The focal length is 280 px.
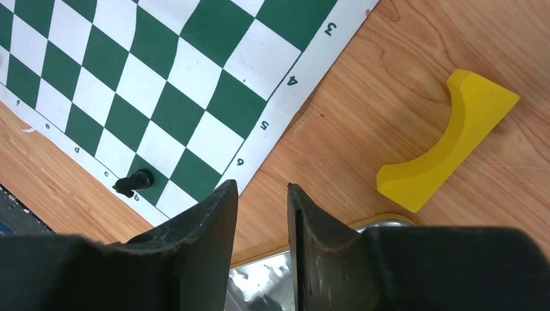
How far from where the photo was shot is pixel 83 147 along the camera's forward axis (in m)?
0.258

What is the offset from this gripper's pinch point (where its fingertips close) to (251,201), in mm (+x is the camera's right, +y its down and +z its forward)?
(-11, 20, 70)

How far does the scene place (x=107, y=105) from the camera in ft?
0.761

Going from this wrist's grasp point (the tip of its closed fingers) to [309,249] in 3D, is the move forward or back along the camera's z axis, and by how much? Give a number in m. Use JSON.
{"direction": "back", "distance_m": 0.090}

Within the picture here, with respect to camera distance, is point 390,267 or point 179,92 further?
point 179,92

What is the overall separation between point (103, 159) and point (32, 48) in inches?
4.32

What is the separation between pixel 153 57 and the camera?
20.3cm

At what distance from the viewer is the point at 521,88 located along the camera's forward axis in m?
0.143

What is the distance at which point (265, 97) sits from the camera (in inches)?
7.27

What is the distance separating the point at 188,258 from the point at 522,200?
190 mm

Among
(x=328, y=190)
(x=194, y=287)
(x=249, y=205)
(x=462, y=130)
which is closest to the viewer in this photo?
(x=194, y=287)

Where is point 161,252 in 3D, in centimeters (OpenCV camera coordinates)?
(-2.1, 1.8, 5.2)

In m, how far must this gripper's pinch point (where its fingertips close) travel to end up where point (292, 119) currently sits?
0.058

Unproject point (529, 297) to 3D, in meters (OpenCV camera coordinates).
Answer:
(0.027, 0.015, 0.029)

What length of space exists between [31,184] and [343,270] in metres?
0.383

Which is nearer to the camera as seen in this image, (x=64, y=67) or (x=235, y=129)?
(x=235, y=129)

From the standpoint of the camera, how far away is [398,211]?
18.5cm

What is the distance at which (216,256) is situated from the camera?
96 millimetres

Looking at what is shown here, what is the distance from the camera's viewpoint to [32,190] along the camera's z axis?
30.8cm

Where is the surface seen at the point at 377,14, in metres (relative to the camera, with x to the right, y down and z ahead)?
(0.058, -0.076, 0.151)

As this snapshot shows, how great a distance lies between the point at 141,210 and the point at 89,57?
0.139m

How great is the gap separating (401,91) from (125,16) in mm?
195

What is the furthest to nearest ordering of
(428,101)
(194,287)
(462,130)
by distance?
(428,101) > (462,130) > (194,287)

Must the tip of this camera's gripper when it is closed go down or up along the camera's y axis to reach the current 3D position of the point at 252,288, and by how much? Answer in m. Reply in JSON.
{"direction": "down", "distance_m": 0.101}

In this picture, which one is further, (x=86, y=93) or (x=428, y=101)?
(x=86, y=93)

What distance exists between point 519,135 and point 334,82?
10.4 cm

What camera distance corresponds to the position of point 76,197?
0.287 m
